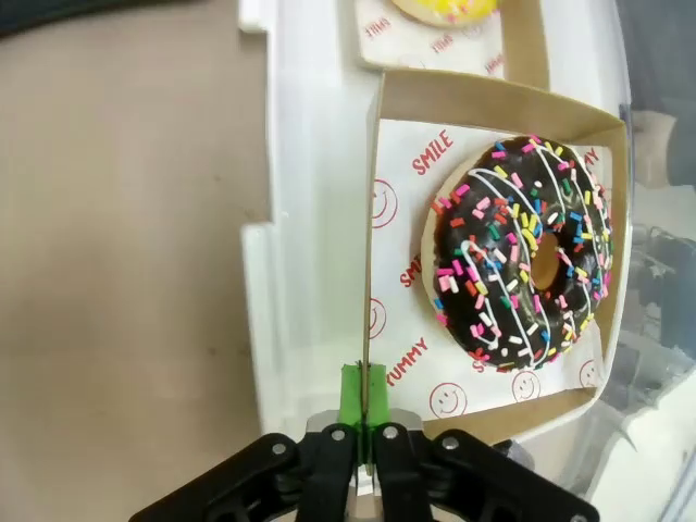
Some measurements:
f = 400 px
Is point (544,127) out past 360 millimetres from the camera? No
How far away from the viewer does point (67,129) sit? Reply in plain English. Point (67,129) is at a depth of 15.9 centimetres.
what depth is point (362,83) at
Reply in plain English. The camera is separated from point (362,83) by 19.2 centimetres.
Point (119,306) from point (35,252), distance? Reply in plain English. The actual distance between point (119,306) and point (35,252) is close to 5.8 centimetres.
